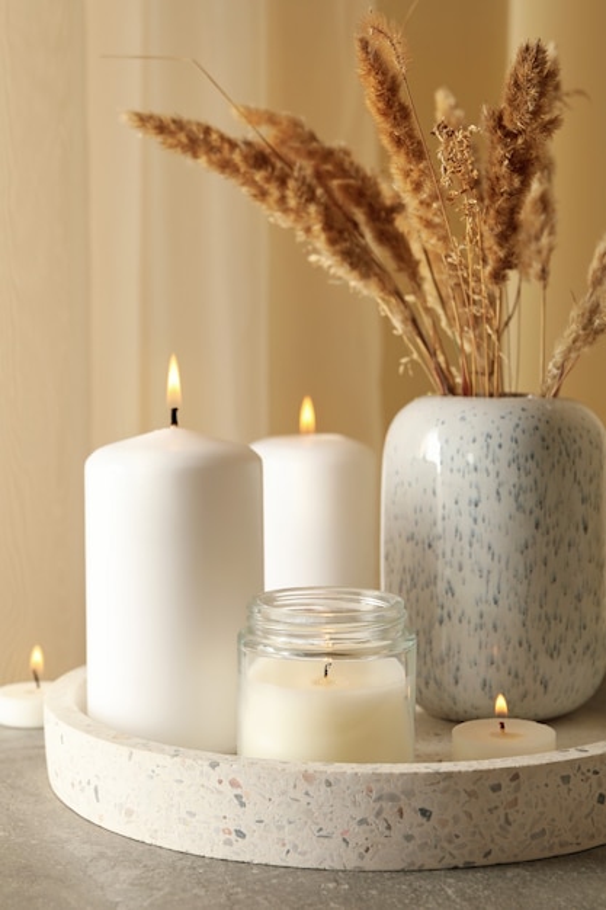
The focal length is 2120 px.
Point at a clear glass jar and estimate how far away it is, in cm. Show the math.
Position in the image: (327, 676)
Endpoints: (240, 638), (413, 715)
Span in pixels = √((413 - 240)² + (715 - 638)²) = 189 px
Actual span ≈ 7.1 cm
Depth = focal length × actual span / span in pixels = 2120 × 7.1 / 189 = 79.6 cm
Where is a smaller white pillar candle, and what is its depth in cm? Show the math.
Position in the image: (318, 509)
Endpoints: (305, 399), (327, 585)
Span in pixels = √((327 - 305)² + (585 - 399)²) = 187 px
Actual span ≈ 8.2 cm
Depth = focal length × actual span / span in pixels = 2120 × 8.2 / 187 = 93.0 cm
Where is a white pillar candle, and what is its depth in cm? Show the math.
Position in the image: (169, 585)
Endpoints: (163, 742), (175, 410)
Span in pixels = √((175 - 163)² + (742 - 410)²) = 332 px
Actual span ≈ 12.8 cm
Depth = focal length × actual span / span in pixels = 2120 × 12.8 / 332 = 81.7 cm
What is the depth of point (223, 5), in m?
1.06
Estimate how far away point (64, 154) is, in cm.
101.6
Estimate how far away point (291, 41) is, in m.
1.10
